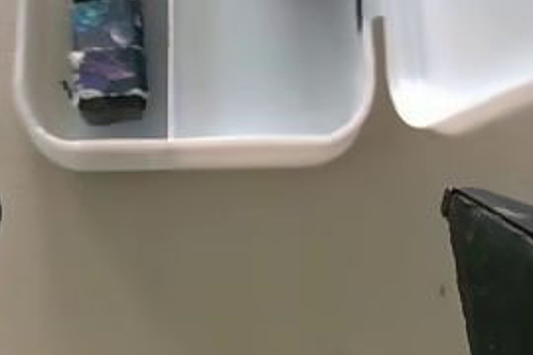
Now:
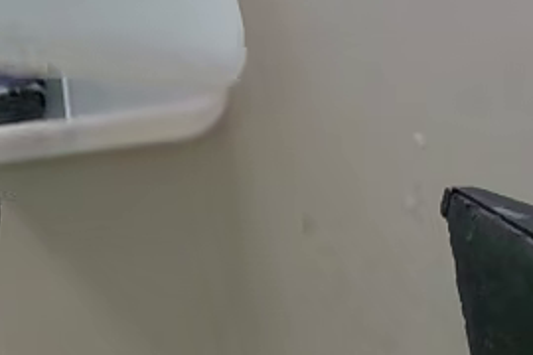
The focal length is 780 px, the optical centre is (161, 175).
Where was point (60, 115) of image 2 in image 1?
[160, 131]
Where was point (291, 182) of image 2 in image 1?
[433, 241]
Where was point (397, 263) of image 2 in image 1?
out of view
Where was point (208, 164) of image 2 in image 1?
[333, 205]
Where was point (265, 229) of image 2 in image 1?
[393, 298]
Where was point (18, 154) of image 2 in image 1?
[108, 168]
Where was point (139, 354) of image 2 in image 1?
out of view
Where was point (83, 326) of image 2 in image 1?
out of view
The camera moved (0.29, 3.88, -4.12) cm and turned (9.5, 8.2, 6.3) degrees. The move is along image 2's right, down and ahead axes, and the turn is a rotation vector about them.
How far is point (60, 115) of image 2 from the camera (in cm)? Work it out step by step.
Same point in image 1: (160, 131)
Lens distortion: small
Without the rotation = (160, 131) rotated by (-9.5, -8.2, -6.3) degrees = (50, 268)
Shift in y = 268 - 115 = 153 px
Pixels from centre = 268 - 175 = 93 px
Depth = (focal length × move down - pixels from centre × move ahead) / shift = (780 × 3.88 - 93 × (-4.12)) / 153 = (3026.4 - (-383.16)) / 153 = 3409.56 / 153 = 22.3 cm
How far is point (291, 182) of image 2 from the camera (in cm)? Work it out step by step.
Same point in image 1: (433, 241)
Lens distortion: small
Without the rotation = (433, 241) rotated by (-9.5, -8.2, -6.3) degrees = (330, 345)
Shift in y = 345 - 182 = 163 px
Pixels from centre = 345 - 175 = 170 px
Depth = (focal length × move down - pixels from centre × move ahead) / shift = (780 × 3.88 - 170 × (-4.12)) / 163 = (3026.4 - (-700.4)) / 163 = 3726.8 / 163 = 22.9 cm
